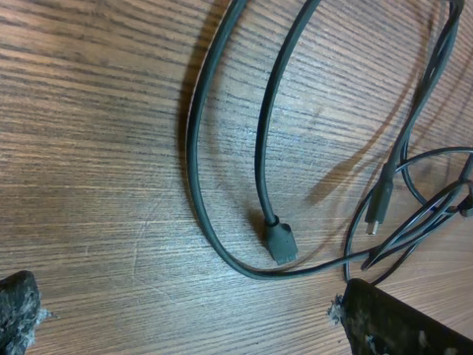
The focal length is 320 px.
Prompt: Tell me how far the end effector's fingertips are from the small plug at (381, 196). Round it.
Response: 5 in

